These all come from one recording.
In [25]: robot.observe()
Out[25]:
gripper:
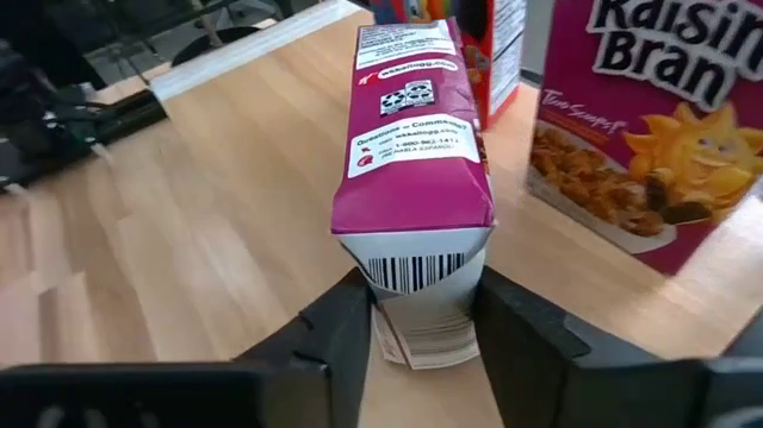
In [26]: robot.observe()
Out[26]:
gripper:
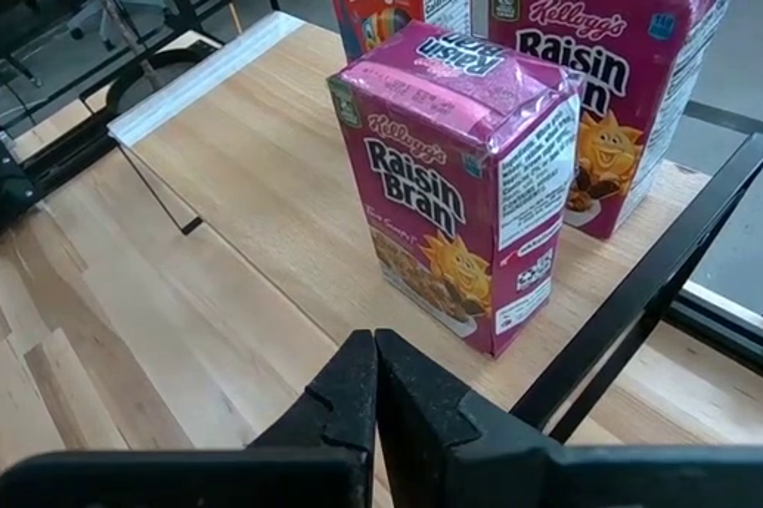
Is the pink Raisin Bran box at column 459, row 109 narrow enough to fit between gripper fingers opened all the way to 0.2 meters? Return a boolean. True
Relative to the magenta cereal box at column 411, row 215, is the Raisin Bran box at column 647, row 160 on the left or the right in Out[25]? right
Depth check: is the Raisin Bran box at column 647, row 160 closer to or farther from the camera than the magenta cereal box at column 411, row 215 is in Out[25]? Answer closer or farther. farther
